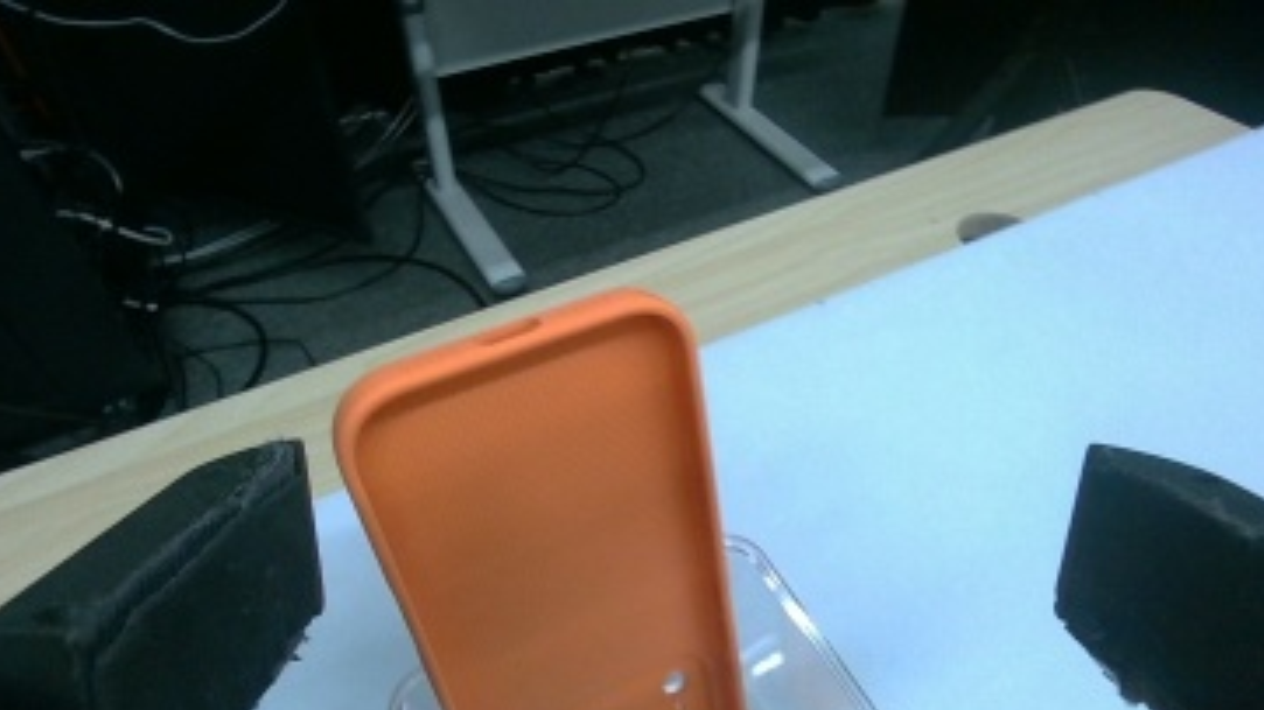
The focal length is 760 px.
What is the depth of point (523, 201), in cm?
161.5
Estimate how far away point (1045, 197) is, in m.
0.470
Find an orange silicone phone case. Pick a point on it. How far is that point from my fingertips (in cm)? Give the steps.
Where the fingertips would meet: at (684, 470), depth ≈ 11.4 cm
Orange silicone phone case: at (523, 459), depth ≈ 16.2 cm
Ahead = object depth − fingertip depth = 16.2 − 11.4 = 4.8 cm
Right of the fingertips ≈ -3.0 cm
Down from the fingertips ≈ 0.1 cm
Total distance = √(ahead² + right² + down²) = √(4.8² + (-3.0)² + 0.1²) = 5.7 cm
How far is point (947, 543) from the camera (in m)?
0.285
